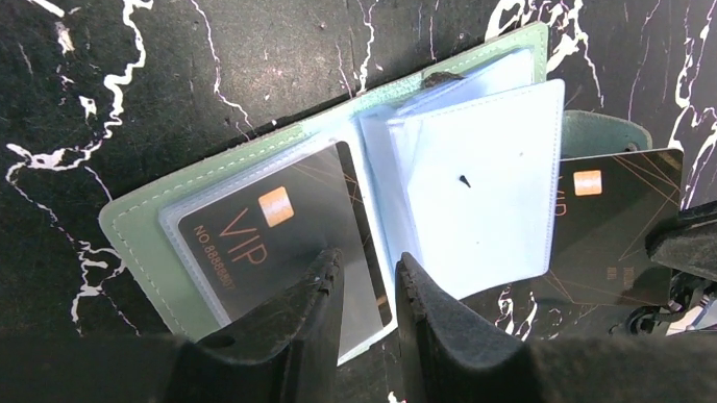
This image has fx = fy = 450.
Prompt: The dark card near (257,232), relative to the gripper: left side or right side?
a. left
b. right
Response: a

